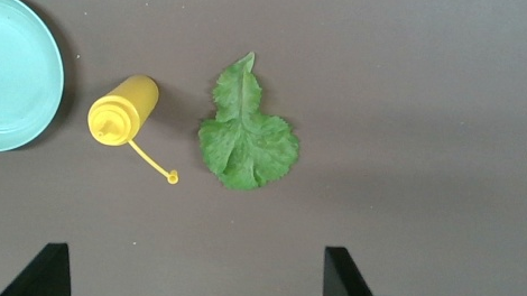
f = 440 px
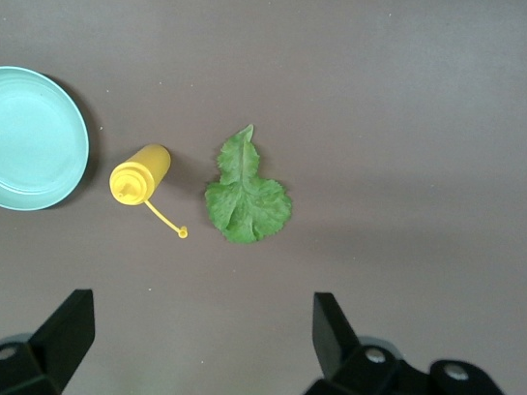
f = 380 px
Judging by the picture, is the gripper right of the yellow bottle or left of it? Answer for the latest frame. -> right
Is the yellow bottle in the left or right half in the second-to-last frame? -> left
